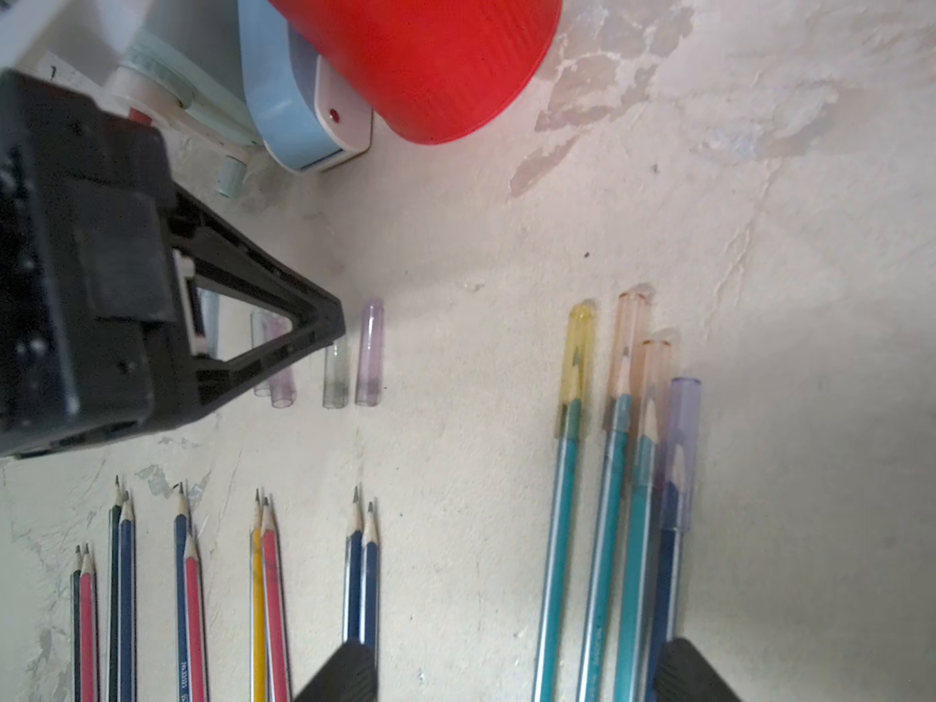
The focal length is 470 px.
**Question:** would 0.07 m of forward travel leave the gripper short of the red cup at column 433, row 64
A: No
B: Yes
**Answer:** B: Yes

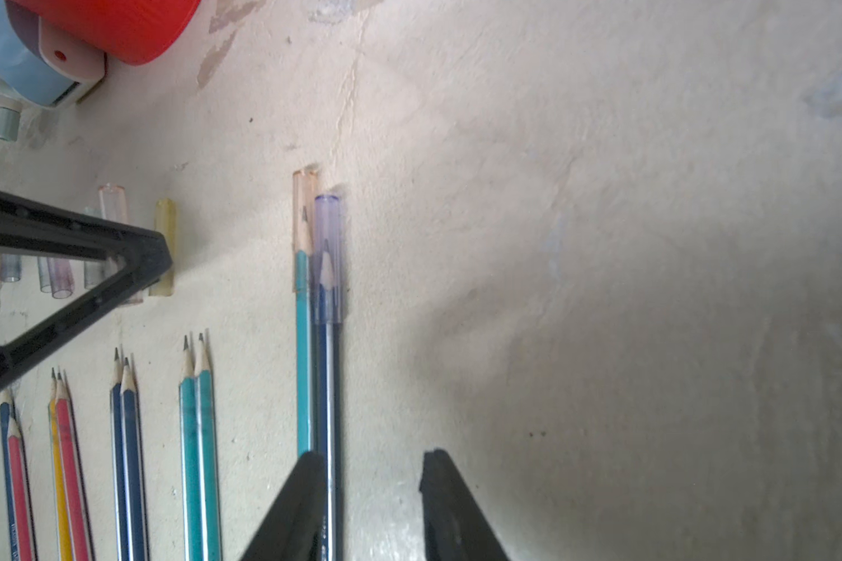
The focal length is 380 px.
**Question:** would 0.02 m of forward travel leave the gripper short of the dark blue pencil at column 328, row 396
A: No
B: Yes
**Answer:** B: Yes

